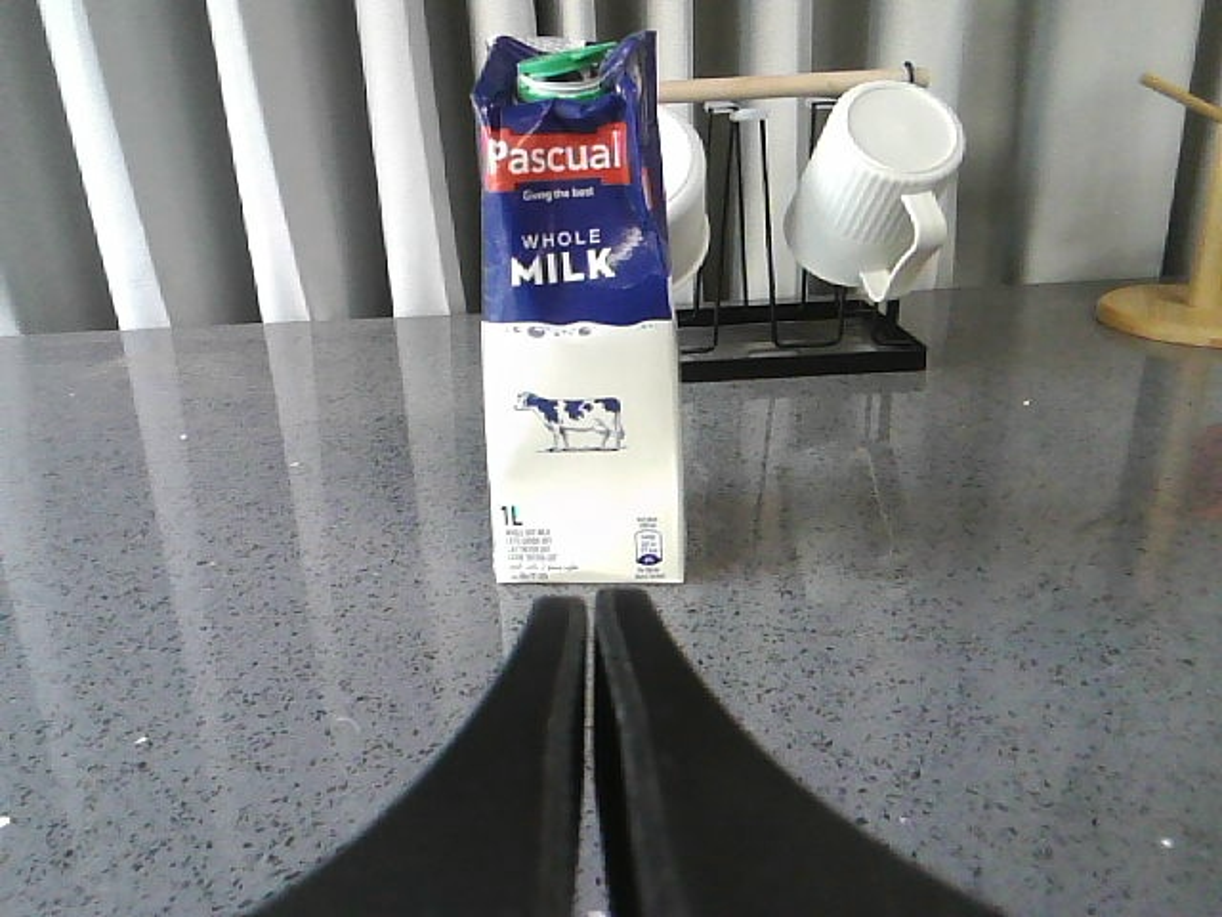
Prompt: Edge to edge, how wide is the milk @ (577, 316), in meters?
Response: Roughly 0.065 m.

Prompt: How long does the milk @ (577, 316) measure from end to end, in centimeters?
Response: Roughly 19.0 cm.

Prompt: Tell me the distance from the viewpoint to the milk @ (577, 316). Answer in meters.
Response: Roughly 0.318 m.

